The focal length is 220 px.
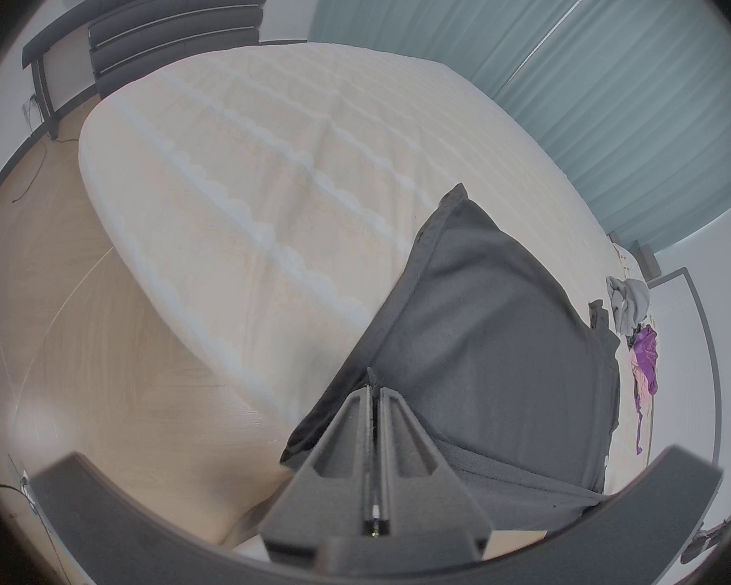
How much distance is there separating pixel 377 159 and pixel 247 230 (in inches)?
6.26

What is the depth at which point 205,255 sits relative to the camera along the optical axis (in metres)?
0.124

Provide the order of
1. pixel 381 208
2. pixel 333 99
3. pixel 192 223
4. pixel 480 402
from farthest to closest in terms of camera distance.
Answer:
pixel 333 99 > pixel 381 208 > pixel 480 402 > pixel 192 223

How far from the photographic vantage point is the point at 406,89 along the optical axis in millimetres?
340

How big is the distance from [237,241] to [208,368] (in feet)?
0.289

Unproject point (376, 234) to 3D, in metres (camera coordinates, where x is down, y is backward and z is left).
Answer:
(-0.048, -0.177, -0.009)

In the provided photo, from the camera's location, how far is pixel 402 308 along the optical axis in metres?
0.149

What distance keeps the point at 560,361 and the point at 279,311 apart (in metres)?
0.328

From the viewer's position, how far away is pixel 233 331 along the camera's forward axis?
12.1cm

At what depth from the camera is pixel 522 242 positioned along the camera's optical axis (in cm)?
27.2

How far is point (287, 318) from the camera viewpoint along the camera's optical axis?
0.433ft

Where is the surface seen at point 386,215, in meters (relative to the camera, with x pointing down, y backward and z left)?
(-0.070, -0.188, -0.018)

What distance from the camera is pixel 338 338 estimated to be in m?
0.139

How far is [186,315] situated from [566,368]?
0.413 m

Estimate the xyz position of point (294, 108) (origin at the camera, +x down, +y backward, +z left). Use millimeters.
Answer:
(-215, -199, 87)

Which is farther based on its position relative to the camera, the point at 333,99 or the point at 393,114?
the point at 393,114

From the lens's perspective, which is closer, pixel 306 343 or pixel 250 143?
pixel 306 343

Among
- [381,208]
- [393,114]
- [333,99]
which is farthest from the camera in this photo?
[393,114]

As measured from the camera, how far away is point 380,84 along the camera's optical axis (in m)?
0.306

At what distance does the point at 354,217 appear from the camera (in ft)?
0.574

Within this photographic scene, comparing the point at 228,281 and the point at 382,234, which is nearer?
the point at 228,281

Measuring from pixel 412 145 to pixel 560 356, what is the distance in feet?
1.139

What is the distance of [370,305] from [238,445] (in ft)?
0.441
